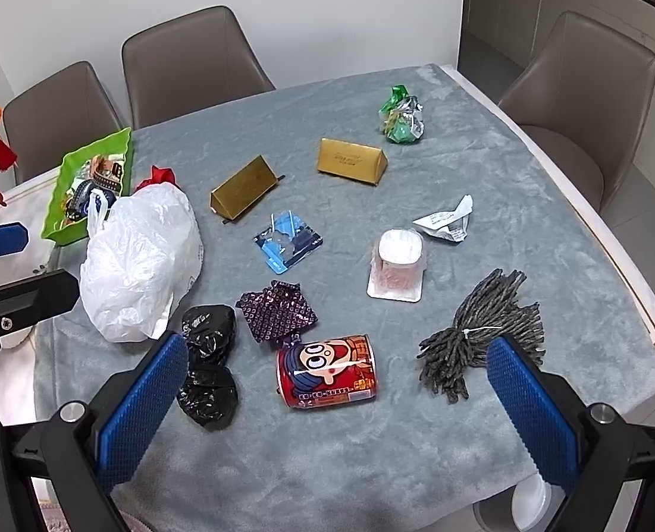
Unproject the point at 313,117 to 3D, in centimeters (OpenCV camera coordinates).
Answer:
(-2.7, -27.2, 63.7)

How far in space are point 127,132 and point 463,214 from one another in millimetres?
630

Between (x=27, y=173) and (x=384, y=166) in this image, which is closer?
(x=384, y=166)

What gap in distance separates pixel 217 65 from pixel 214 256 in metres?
0.813

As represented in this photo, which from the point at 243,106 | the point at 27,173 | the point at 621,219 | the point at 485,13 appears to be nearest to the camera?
the point at 243,106

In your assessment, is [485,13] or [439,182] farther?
[485,13]

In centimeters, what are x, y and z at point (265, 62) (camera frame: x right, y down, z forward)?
(-21.6, -68.9, 110.6)

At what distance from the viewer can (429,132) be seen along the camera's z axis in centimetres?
58.3

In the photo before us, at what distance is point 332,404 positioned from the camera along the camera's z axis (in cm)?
33.1

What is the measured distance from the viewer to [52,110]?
833mm

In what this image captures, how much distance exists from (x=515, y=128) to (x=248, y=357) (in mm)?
601

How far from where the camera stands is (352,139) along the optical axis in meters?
0.587

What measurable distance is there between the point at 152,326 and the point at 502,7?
3.001 meters

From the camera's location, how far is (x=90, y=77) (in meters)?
0.842

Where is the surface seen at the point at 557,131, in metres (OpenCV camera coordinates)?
(0.785, -0.444, 1.011)

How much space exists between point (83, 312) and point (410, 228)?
1.558 feet

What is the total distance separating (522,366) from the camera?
0.299 feet

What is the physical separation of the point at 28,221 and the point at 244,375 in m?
0.637

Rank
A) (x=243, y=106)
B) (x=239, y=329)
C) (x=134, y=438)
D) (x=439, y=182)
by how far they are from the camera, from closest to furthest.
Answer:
(x=134, y=438) < (x=239, y=329) < (x=439, y=182) < (x=243, y=106)

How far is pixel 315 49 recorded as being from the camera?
111.6 cm

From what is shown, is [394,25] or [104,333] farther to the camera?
[394,25]

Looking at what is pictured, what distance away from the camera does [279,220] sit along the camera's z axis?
0.498 meters

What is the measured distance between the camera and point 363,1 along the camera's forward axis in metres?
1.008
